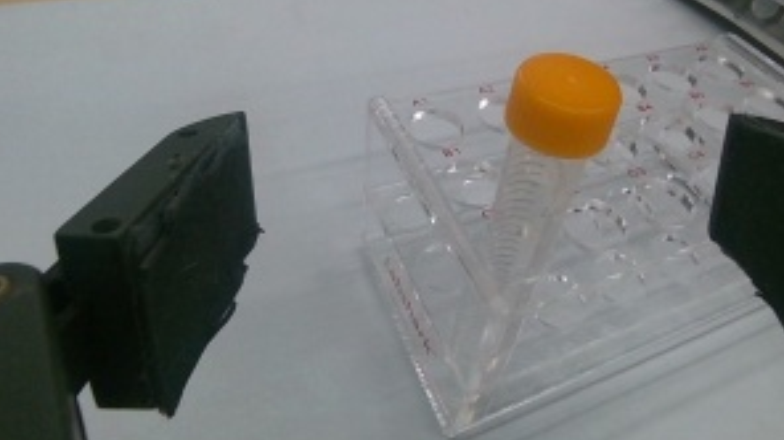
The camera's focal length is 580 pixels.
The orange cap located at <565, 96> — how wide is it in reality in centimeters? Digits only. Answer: 2.0
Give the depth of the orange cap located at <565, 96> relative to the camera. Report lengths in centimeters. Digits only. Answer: 10.7
